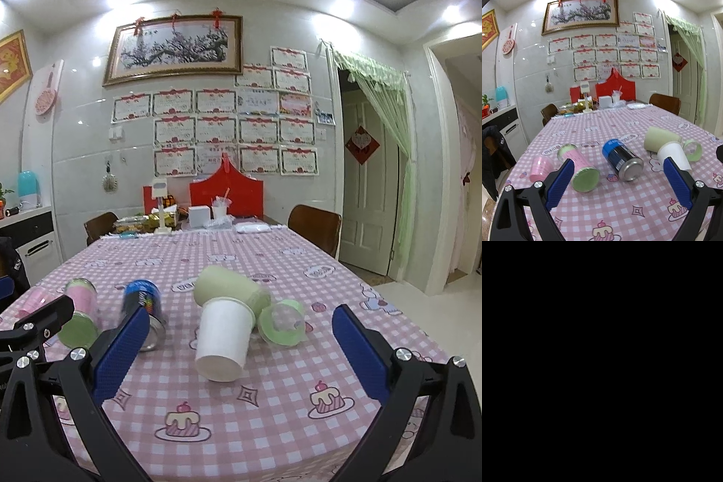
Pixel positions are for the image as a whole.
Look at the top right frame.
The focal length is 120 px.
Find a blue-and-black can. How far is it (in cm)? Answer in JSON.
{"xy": [622, 159], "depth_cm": 25.1}
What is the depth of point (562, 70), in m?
1.166
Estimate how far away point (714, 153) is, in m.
0.309
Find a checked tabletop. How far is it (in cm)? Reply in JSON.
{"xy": [617, 210], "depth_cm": 19.1}
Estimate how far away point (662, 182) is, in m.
0.249
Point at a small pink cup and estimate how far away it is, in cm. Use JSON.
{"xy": [540, 168], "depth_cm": 23.4}
